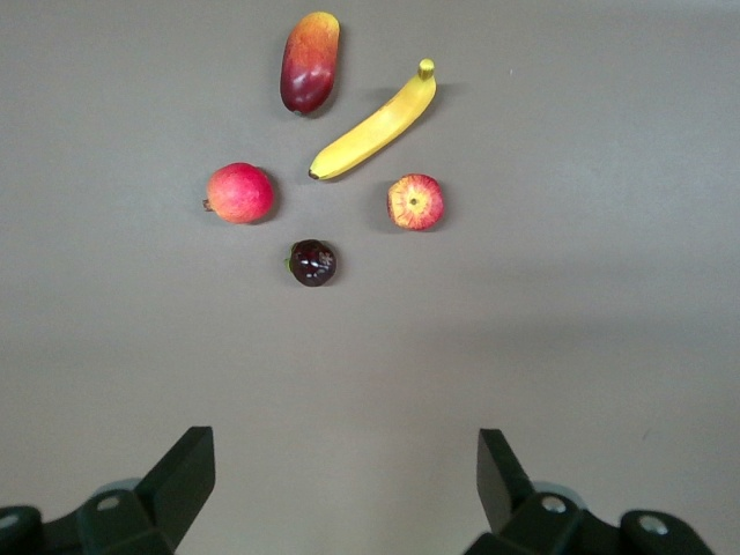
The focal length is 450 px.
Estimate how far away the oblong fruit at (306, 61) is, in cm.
54.7
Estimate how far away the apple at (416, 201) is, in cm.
53.8
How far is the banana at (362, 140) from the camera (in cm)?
52.2
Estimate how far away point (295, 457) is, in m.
0.654
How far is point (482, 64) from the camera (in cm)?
57.1
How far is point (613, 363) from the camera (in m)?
0.614
